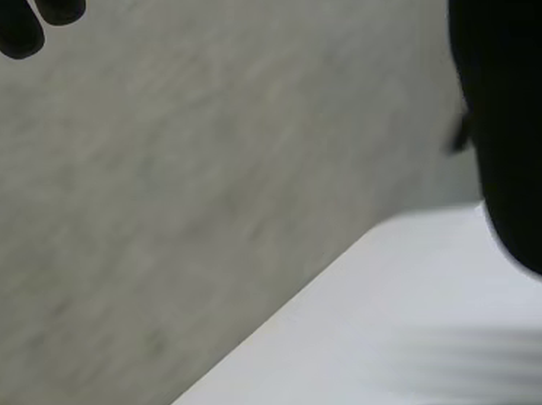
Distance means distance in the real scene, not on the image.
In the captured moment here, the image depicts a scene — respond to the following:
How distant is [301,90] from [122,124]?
0.30 meters

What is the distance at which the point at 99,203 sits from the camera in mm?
643

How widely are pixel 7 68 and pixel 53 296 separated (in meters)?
0.25

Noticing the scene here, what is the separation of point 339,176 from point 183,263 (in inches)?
12.34

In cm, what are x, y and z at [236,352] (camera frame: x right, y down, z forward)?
(-4.4, 18.7, 71.7)

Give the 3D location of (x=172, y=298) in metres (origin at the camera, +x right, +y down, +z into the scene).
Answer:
(-0.120, 0.116, 0.689)

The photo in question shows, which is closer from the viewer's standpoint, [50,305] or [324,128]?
[50,305]

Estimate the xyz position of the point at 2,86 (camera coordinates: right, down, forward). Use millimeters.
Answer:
(-286, -124, 584)

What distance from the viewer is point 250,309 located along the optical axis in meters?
0.76

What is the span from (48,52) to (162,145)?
0.563 feet

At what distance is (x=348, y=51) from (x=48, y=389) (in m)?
0.67

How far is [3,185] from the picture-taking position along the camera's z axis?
57.6 cm

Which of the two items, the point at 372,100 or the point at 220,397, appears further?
the point at 372,100

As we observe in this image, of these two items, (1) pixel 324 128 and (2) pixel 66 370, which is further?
(1) pixel 324 128

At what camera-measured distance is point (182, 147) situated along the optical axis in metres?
0.72

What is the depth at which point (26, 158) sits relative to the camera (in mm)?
594

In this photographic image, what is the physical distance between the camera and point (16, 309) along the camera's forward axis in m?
0.57

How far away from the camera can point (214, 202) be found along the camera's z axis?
746mm

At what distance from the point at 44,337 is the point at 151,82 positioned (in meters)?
0.33

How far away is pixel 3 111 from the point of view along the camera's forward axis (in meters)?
0.58

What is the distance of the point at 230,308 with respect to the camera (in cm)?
74.1
